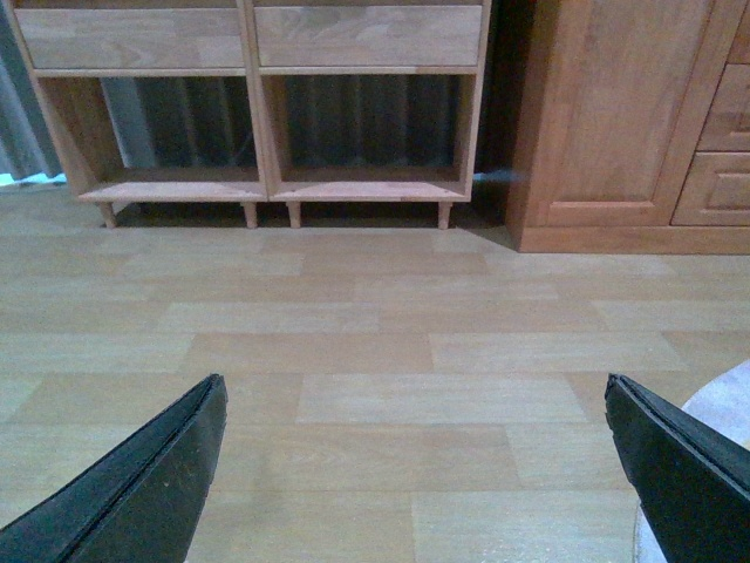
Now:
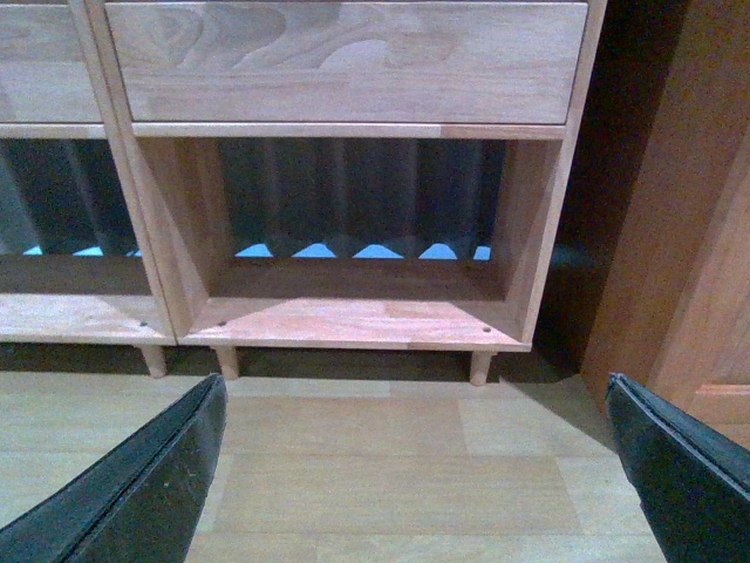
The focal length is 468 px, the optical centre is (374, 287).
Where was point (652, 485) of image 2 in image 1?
on the gripper
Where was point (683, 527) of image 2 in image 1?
on the gripper
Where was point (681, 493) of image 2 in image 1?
on the gripper
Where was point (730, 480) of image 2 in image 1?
on the gripper
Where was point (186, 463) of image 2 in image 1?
on the gripper
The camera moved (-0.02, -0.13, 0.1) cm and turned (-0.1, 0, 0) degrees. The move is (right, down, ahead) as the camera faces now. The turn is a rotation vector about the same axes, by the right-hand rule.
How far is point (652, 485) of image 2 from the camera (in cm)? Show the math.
Same point in image 1: it moves with the camera, so can't triangulate
Estimated depth ≈ 8.6 cm
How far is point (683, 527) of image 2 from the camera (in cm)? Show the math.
Same point in image 1: it moves with the camera, so can't triangulate
Estimated depth ≈ 7.9 cm
